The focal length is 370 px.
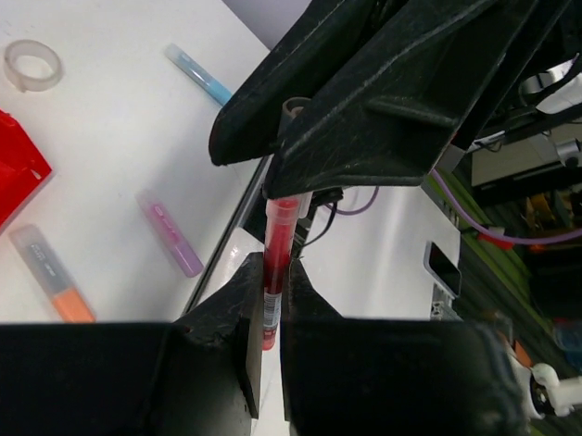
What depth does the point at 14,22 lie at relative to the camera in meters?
0.400

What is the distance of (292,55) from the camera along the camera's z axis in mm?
99

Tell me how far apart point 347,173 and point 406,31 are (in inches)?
1.62

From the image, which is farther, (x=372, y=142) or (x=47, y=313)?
(x=47, y=313)

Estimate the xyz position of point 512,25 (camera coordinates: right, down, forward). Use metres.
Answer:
(0.064, -0.055, 0.104)

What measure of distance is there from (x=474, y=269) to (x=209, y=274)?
9.848 ft

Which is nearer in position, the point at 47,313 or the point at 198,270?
the point at 47,313

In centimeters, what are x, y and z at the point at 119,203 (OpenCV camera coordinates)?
(-20.1, -1.7, 42.4)

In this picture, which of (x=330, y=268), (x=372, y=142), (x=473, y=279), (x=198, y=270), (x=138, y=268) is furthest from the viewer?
(x=473, y=279)

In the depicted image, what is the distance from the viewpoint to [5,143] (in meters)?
0.329

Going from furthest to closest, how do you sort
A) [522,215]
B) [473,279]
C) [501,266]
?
1. [522,215]
2. [501,266]
3. [473,279]

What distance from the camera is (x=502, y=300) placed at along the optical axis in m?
3.194

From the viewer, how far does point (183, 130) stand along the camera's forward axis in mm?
505

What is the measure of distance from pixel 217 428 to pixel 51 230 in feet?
1.280

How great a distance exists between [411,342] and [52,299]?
0.405 m

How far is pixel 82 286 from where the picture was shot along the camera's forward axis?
0.376 metres

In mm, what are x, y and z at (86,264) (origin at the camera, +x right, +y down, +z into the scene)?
(-218, 49, 385)

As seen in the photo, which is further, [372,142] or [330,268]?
[330,268]

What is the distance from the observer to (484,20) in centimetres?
10.3

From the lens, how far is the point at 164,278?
43.6 centimetres

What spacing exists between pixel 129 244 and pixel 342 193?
0.272 m

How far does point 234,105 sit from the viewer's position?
98 millimetres

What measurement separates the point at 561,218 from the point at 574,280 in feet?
2.794
